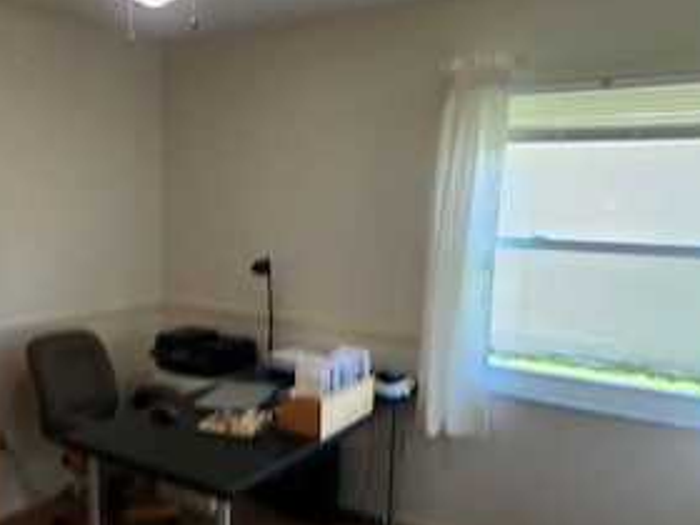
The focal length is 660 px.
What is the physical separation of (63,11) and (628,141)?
2509mm

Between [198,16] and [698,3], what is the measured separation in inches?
79.0

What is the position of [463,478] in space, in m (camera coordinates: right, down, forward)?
(0.49, 0.99, 3.15)

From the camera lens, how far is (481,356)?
298cm

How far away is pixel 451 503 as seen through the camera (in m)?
3.19

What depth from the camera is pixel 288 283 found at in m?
3.45

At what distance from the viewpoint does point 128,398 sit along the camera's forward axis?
3.29 m

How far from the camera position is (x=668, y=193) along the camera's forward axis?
2.80 m

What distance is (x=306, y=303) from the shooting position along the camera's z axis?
11.2ft

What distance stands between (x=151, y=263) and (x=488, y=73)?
207 cm

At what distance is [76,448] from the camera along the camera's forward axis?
2.12m

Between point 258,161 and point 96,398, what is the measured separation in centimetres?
148

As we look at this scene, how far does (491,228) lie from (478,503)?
125cm

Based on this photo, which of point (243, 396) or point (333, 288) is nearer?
point (243, 396)

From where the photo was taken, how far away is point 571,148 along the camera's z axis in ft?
9.61

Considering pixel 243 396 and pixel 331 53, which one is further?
pixel 331 53

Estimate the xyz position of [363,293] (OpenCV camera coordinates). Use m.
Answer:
(0.04, 0.15, 3.29)

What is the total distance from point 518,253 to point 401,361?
715 mm

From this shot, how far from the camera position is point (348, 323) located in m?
3.33

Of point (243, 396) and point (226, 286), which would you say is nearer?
point (243, 396)

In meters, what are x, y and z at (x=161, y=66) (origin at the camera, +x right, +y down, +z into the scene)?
(-1.10, -1.13, 3.68)
